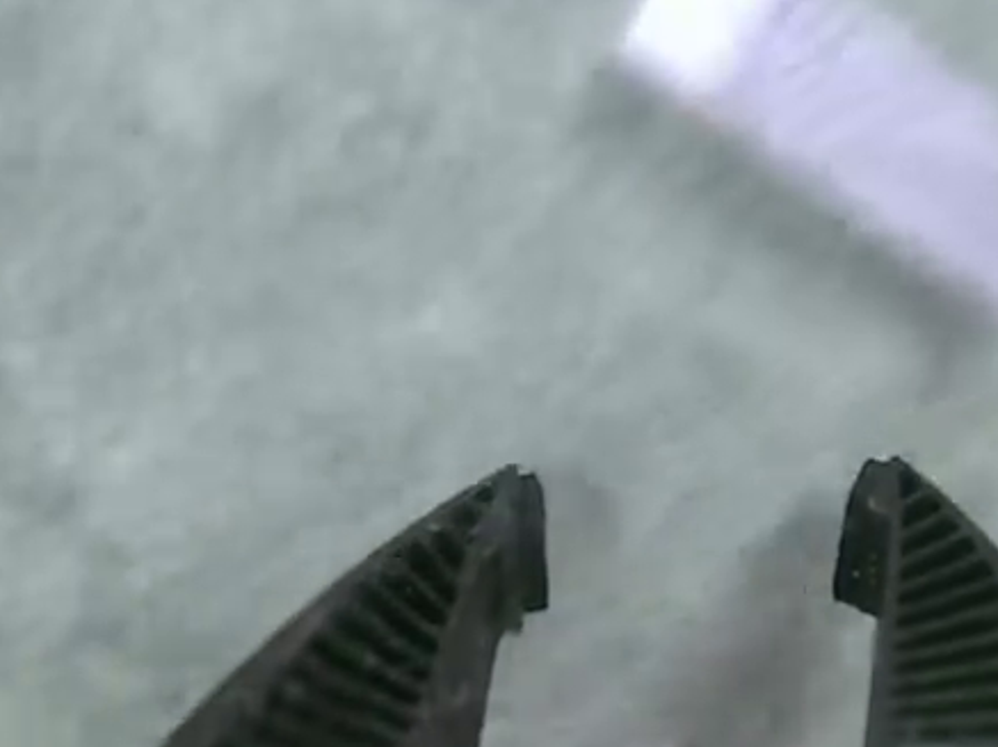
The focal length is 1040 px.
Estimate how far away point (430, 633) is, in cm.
10.6
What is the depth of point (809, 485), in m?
0.133
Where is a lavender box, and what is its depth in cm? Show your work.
Pixel: (875, 110)
Opposite edges: (822, 202), (927, 47)
Size in the image = √((927 - 822)² + (202 - 47)²) = 187 px
Physical size ≈ 2.1 cm
Depth = focal length × physical size / size in the image = 1040 × 2.1 / 187 = 11.7 cm
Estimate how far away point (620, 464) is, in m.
0.128
